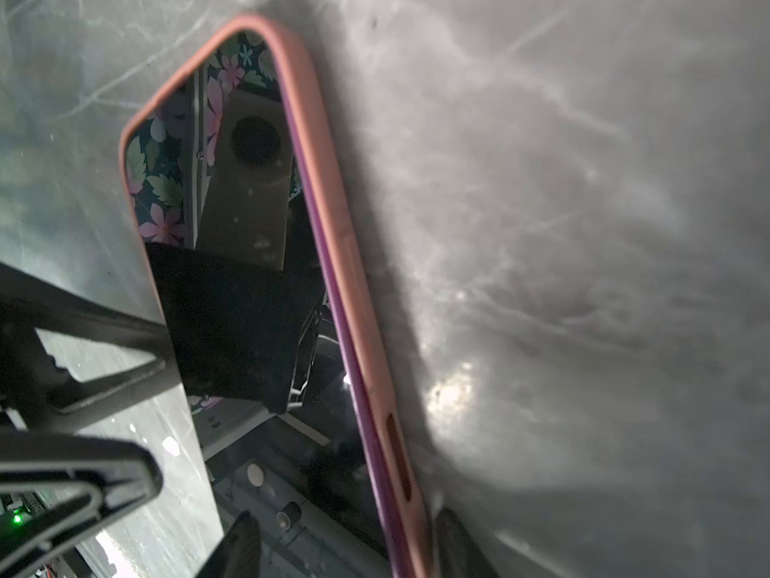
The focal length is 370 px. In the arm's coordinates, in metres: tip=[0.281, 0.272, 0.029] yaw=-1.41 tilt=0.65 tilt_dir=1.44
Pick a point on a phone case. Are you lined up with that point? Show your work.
Phone case: at (326, 165)
Spot straight below the gripper: (348, 517)
Offset right in the image ≈ -0.008 m
Offset up in the image ≈ 0.081 m
Image right, in the arm's axes = (cos(yaw), sin(yaw)) = (cos(-1.41), sin(-1.41)) = (0.160, -0.987)
Image up, in the arm's axes = (-sin(yaw), cos(yaw)) = (0.987, 0.160)
Move = offset right × image right + offset up × image up = -0.008 × (0.160, -0.987) + 0.081 × (0.987, 0.160) = (0.079, 0.021) m
New position = tip + move = (0.281, 0.272) + (0.079, 0.021) = (0.360, 0.293) m
Length of the move = √(0.079² + 0.021²) = 0.082 m
Lined up (within 0.02 m)? 0.082 ≥ 0.02, so no
